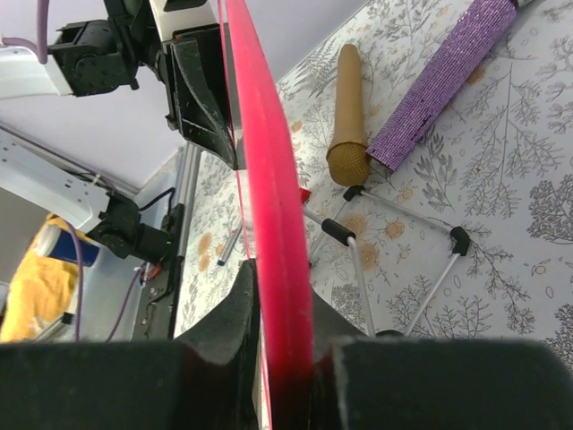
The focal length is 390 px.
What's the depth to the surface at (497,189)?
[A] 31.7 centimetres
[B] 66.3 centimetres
[A] 31.7 centimetres
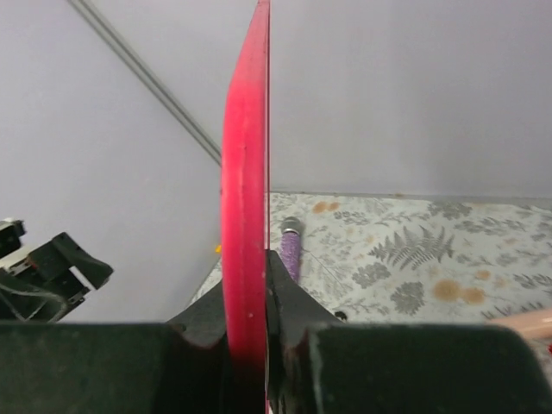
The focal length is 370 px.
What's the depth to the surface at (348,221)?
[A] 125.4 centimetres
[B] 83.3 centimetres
[B] 83.3 centimetres
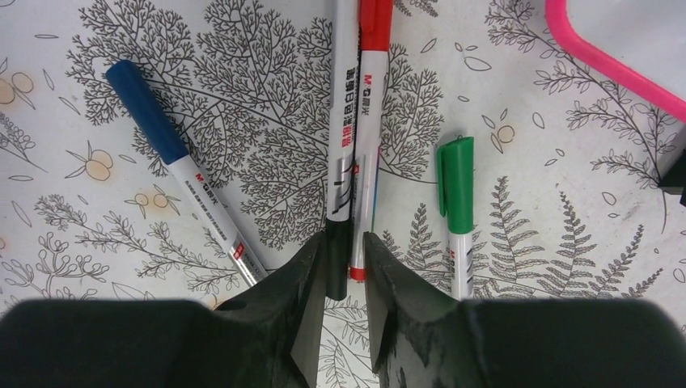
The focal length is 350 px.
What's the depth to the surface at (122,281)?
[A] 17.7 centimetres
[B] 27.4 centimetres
[A] 17.7 centimetres
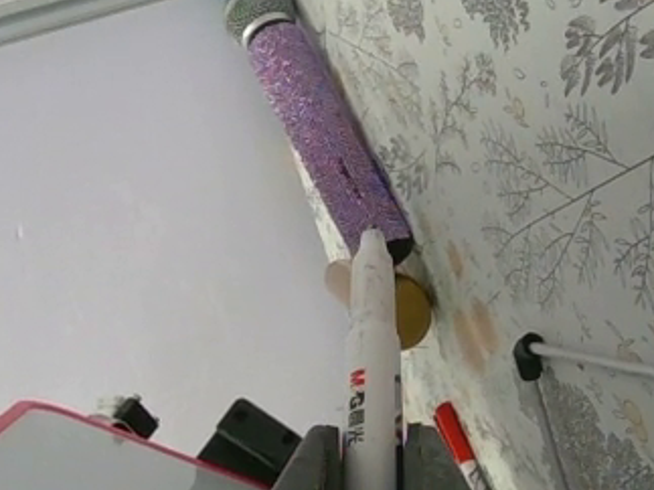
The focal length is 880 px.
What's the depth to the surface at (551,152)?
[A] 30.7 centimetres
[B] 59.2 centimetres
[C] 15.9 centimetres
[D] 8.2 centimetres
[A] 30.7 centimetres
